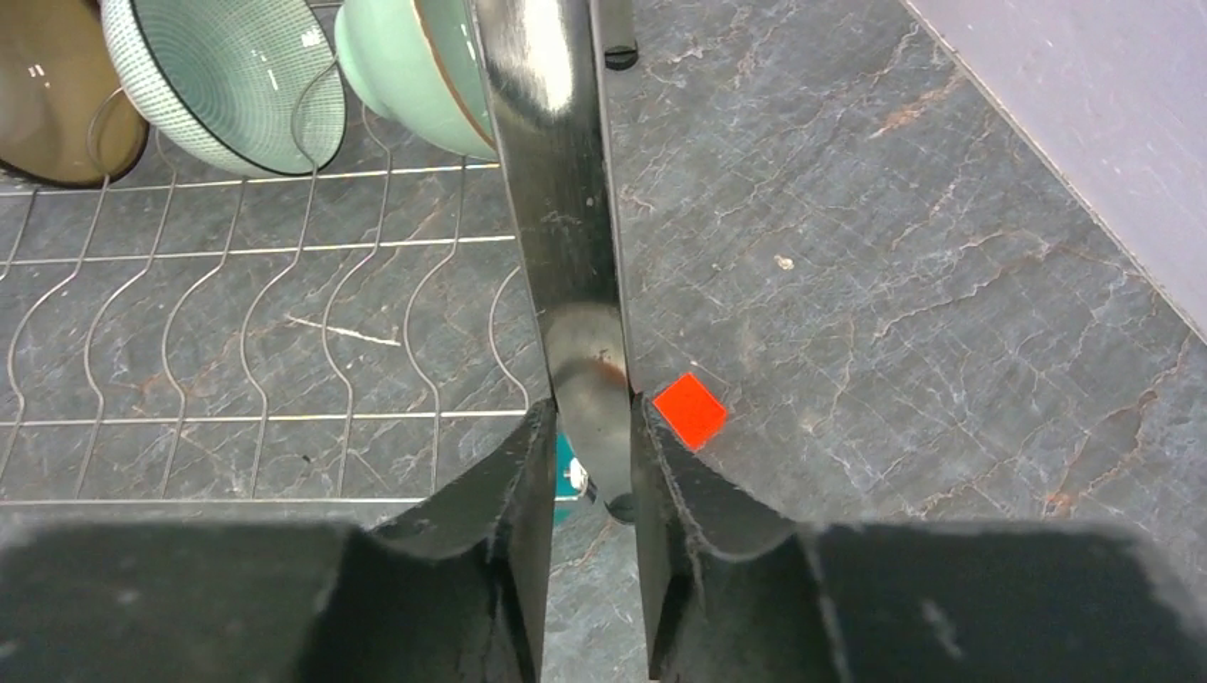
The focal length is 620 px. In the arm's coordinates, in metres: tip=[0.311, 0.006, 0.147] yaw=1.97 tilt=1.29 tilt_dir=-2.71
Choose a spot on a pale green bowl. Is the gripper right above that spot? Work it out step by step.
Pale green bowl: at (404, 39)
Spot straight below the gripper: (594, 412)
Offset right in the picture: about -0.072 m
Offset up in the picture: about 0.145 m
Picture right, in the arm's axes = (cos(yaw), sin(yaw)) = (cos(1.97), sin(1.97)) = (-0.389, 0.921)
Picture up, in the arm's axes = (-sin(yaw), cos(yaw)) = (-0.921, -0.389)
Move = offset right * picture right + offset up * picture up = -0.072 * (-0.389, 0.921) + 0.145 * (-0.921, -0.389) = (-0.106, -0.123) m
Target = tip + move = (0.311, 0.006) + (-0.106, -0.123) = (0.205, -0.117) m
Length of the move = sqrt((-0.106)^2 + (-0.123)^2) = 0.162 m
Lined up (within 0.02 m)? 0.162 >= 0.02, so no
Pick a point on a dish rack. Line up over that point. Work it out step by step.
Dish rack: at (232, 377)
Spot straight below the gripper: (594, 412)
Offset right in the picture: about -0.205 m
Offset up in the picture: about 0.064 m
Picture right, in the arm's axes = (cos(yaw), sin(yaw)) = (cos(1.97), sin(1.97)) = (-0.389, 0.921)
Picture up, in the arm's axes = (-sin(yaw), cos(yaw)) = (-0.921, -0.389)
Move = offset right * picture right + offset up * picture up = -0.205 * (-0.389, 0.921) + 0.064 * (-0.921, -0.389) = (0.021, -0.214) m
Target = tip + move = (0.311, 0.006) + (0.021, -0.214) = (0.332, -0.208) m
Length of the move = sqrt(0.021^2 + (-0.214)^2) = 0.215 m
Lined up before the move (within 0.02 m)? 0.215 >= 0.02, so no
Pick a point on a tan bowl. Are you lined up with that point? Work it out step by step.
Tan bowl: at (56, 67)
Spot straight below the gripper: (594, 412)
Offset right in the picture: about -0.288 m
Offset up in the picture: about 0.210 m
Picture right, in the arm's axes = (cos(yaw), sin(yaw)) = (cos(1.97), sin(1.97)) = (-0.389, 0.921)
Picture up, in the arm's axes = (-sin(yaw), cos(yaw)) = (-0.921, -0.389)
Move = offset right * picture right + offset up * picture up = -0.288 * (-0.389, 0.921) + 0.210 * (-0.921, -0.389) = (-0.081, -0.347) m
Target = tip + move = (0.311, 0.006) + (-0.081, -0.347) = (0.230, -0.341) m
Length of the move = sqrt((-0.081)^2 + (-0.347)^2) = 0.356 m
Lined up (within 0.02 m)? 0.356 >= 0.02, so no
